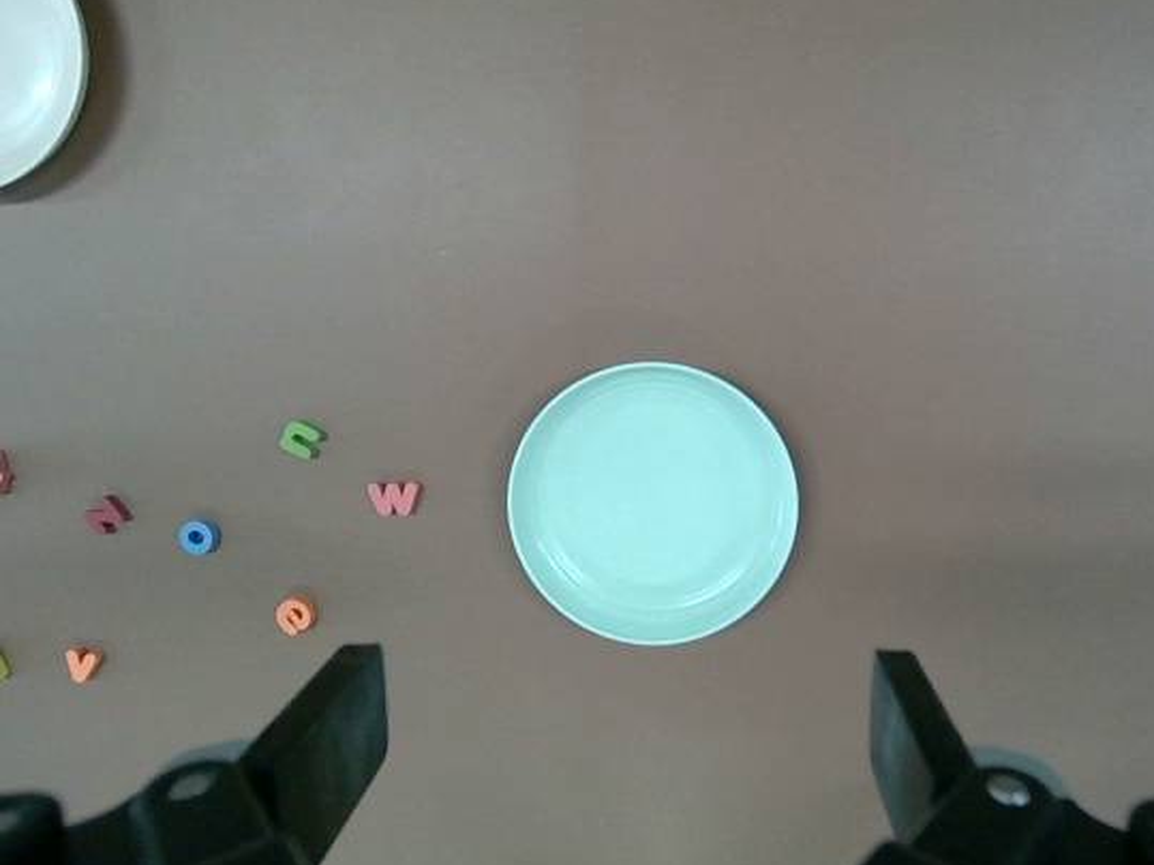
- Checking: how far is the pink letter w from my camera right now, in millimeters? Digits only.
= 595
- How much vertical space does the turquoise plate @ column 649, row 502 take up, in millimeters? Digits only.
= 18
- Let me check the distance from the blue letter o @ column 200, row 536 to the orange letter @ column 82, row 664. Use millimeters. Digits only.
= 140
